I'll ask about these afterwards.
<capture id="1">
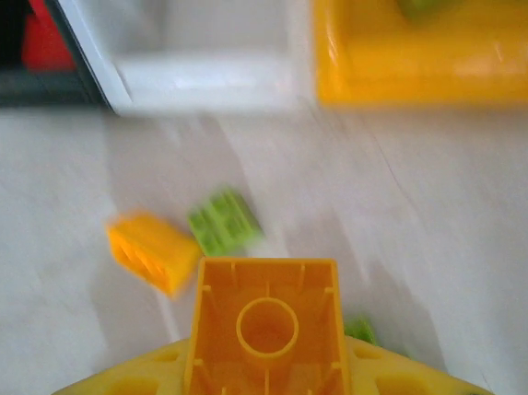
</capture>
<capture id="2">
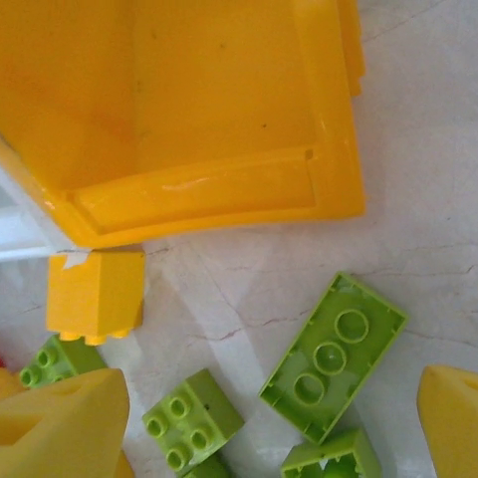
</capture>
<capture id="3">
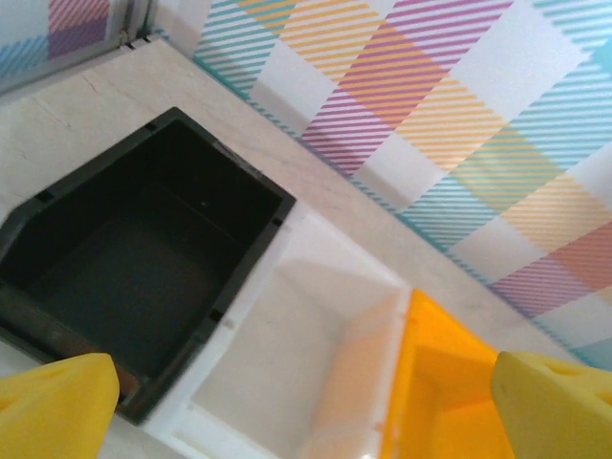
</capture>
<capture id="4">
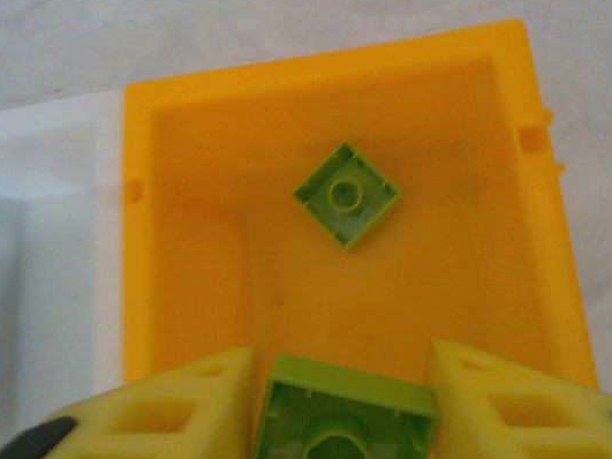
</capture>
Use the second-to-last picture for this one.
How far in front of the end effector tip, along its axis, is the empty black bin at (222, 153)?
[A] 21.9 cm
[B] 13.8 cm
[A] 21.9 cm
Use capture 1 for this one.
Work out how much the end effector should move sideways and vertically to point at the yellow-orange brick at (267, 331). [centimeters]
right: 0.0 cm and up: 1.1 cm
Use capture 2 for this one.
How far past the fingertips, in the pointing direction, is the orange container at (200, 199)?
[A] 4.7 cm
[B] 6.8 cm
[B] 6.8 cm
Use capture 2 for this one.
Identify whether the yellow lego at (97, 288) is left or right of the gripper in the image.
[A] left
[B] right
[A] left
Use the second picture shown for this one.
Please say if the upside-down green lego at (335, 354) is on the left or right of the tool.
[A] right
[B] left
[A] right
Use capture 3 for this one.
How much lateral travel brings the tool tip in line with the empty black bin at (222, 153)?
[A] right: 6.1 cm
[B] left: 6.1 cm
[B] left: 6.1 cm
